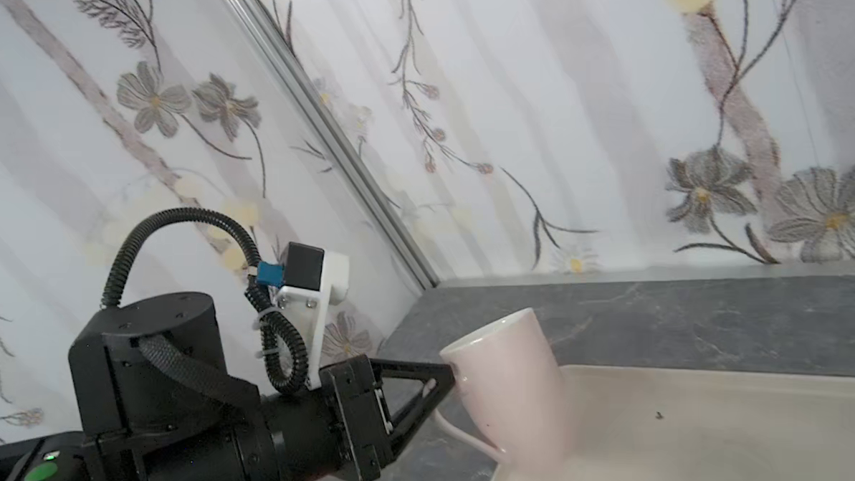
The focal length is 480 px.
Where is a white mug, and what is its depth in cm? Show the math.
Pixel: (502, 362)
Edges: (469, 334), (533, 472)
Apparent size = √((533 − 469)² + (472 − 334)²) = 152 px
True size ≈ 11.2 cm
Distance from the camera = focal length × true size ÷ apparent size = 480 × 11.2 ÷ 152 = 35.4 cm
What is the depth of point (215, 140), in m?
0.73
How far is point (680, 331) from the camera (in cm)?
52.3
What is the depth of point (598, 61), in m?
0.52
